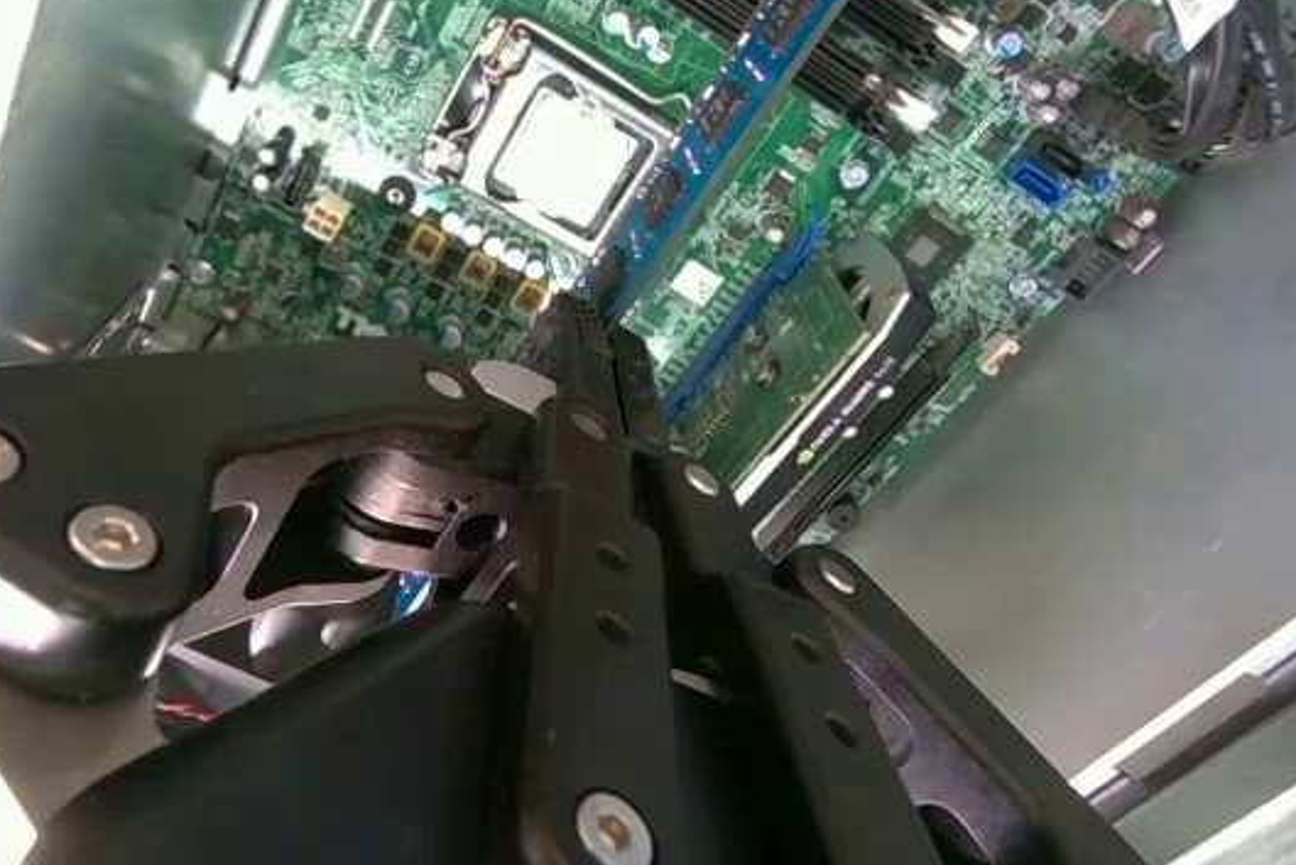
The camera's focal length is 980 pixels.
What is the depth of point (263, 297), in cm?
32.0
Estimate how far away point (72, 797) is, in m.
0.067
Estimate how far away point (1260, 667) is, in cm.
17.7
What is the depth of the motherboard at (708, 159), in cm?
28.9
